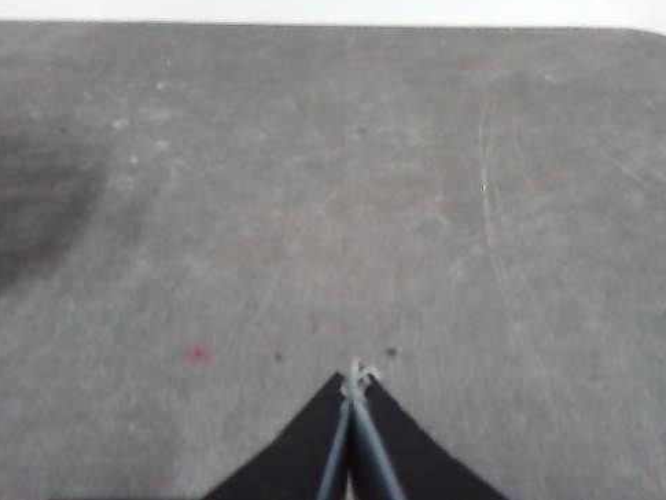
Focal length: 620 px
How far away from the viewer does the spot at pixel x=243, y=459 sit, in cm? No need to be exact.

24 centimeters

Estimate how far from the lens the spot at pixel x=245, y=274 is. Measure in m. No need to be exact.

0.33 meters

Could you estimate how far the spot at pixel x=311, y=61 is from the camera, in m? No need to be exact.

0.61 meters

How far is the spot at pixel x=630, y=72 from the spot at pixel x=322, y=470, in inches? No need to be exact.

25 inches

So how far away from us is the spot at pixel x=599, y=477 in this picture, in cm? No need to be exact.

23 centimeters

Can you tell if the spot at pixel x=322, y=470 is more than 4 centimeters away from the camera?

yes

